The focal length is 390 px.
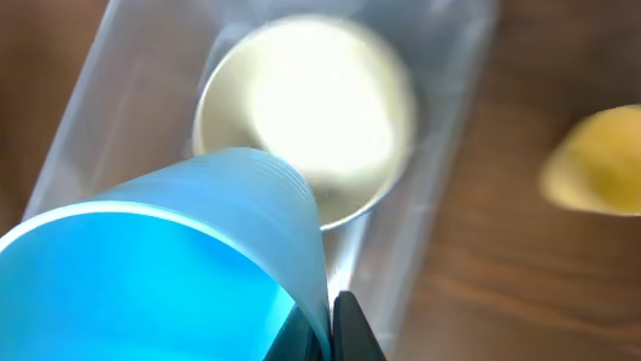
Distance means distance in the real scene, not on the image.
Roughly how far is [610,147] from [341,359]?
11.67 inches

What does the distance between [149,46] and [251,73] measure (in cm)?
9.9

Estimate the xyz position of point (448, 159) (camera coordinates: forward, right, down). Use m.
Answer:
(0.365, 0.120, -0.019)

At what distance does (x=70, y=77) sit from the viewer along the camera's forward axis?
0.448 meters

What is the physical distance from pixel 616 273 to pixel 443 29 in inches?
10.51

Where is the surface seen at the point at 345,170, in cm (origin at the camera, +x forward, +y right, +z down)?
(35.4, 2.3, -0.9)

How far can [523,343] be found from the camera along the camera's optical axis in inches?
13.11

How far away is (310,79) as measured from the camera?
360 mm

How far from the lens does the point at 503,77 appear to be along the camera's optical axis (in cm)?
36.6

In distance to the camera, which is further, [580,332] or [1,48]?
[1,48]

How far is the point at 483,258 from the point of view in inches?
13.69

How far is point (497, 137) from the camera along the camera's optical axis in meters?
0.360

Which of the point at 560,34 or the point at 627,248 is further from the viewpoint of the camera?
the point at 560,34

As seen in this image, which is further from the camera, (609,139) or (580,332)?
(580,332)

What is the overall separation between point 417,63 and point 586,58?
0.152 metres

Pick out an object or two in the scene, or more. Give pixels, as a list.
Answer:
- blue cup (146, 291)

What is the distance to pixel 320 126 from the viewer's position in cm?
36.2

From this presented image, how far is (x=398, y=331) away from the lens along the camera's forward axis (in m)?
0.352
